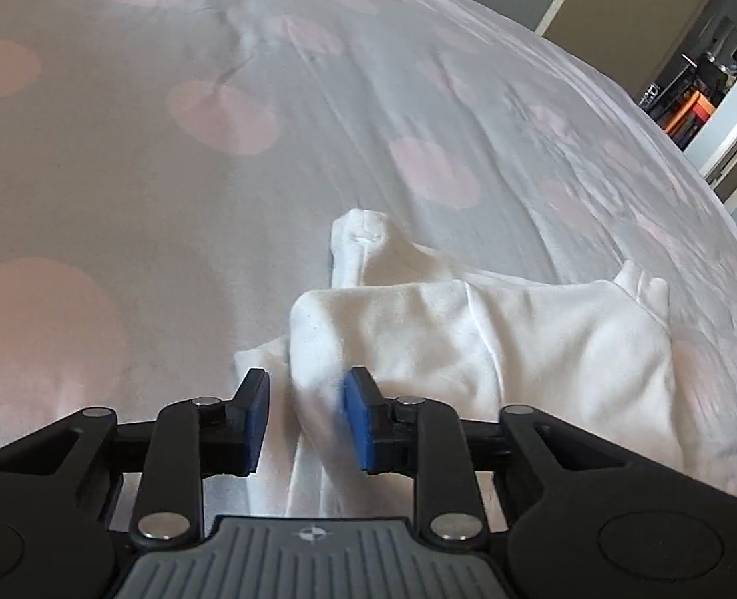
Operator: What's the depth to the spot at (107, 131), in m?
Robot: 0.222 meters
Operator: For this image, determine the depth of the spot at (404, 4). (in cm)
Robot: 62.3 centimeters
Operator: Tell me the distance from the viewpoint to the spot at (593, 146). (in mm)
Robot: 566 millimeters
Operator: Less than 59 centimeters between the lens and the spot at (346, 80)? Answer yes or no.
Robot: yes
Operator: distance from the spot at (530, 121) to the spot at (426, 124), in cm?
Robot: 18.9 centimeters
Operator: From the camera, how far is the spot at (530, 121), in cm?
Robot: 50.6 centimeters
